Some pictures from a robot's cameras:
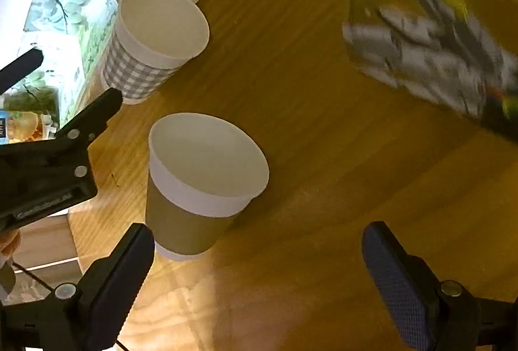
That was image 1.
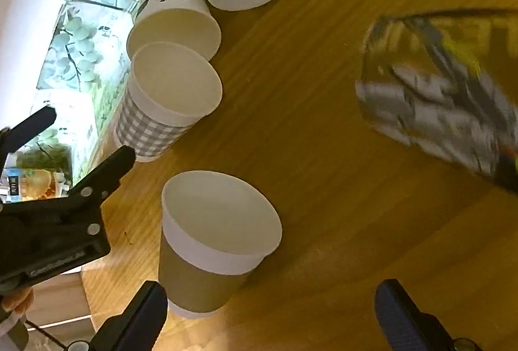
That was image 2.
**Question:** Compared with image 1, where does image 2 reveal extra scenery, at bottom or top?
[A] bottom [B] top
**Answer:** B

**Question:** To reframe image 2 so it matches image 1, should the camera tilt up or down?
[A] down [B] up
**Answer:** A

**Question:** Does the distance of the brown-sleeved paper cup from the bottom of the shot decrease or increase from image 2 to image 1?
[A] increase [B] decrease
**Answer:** A

